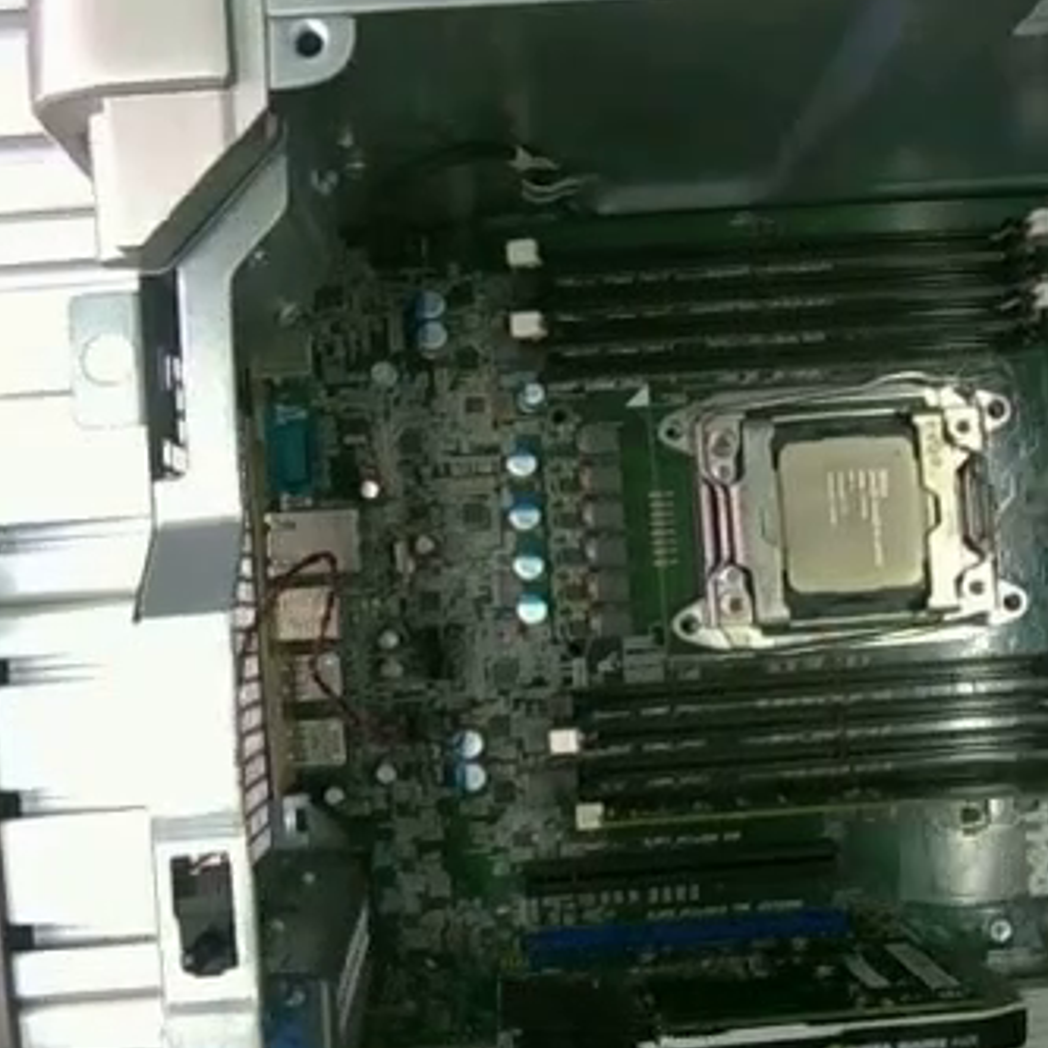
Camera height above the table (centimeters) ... 37
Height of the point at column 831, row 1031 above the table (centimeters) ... 8
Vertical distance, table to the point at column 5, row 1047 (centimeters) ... 0
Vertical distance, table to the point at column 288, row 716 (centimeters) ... 3
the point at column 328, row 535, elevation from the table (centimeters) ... 4
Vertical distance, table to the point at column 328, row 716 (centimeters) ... 2
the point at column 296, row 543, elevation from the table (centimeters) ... 4
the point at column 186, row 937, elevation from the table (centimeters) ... 16
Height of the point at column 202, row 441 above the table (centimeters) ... 15
